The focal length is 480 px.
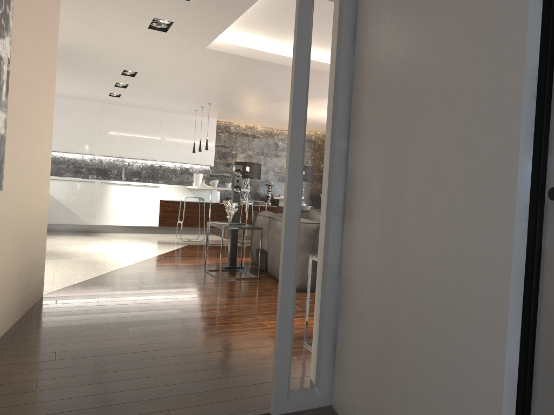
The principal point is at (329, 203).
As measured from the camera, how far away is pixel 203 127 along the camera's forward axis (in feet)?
33.5

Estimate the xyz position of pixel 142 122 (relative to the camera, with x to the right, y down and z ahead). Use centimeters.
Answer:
(-378, -161, 960)

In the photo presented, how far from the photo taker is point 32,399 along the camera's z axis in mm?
2007

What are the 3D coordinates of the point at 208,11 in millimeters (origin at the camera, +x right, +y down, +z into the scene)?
(-1061, -1682, 4171)

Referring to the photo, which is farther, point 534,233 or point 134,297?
point 134,297

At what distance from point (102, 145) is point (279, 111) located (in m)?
3.56

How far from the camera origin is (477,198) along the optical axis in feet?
4.01

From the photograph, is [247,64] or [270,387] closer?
[270,387]

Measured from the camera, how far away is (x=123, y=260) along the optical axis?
589cm

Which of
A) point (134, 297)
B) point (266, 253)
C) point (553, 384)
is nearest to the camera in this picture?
point (553, 384)

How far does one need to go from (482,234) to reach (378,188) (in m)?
0.64

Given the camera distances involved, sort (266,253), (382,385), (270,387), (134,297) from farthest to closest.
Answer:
(266,253), (134,297), (270,387), (382,385)

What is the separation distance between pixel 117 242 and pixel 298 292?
646cm

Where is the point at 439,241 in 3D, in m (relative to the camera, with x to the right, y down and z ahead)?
(0.32, 0.11, 1.38)

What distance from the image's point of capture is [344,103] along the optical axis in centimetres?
211

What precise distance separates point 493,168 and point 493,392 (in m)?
0.53

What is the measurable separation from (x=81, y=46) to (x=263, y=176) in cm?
605

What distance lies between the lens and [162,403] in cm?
204

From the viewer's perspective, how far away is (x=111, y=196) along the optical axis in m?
9.04

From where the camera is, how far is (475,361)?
3.92ft

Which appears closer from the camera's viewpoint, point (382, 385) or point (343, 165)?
point (382, 385)

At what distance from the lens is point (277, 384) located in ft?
6.56

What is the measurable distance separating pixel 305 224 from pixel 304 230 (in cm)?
3
